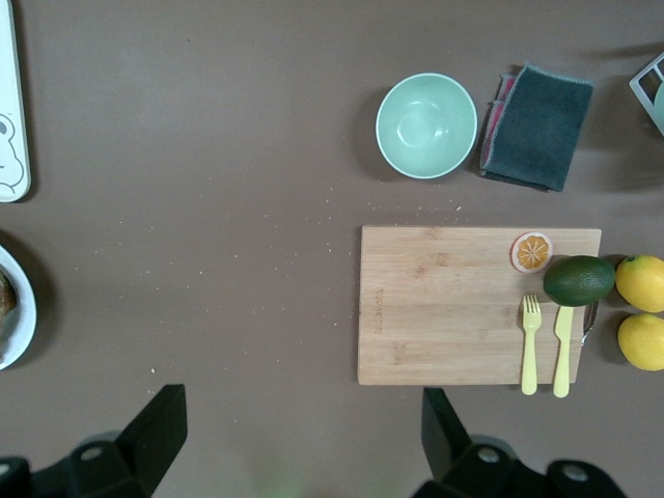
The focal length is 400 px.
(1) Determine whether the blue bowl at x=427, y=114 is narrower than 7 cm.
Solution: no
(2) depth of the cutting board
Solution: 56 cm
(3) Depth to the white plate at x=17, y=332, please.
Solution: 56 cm
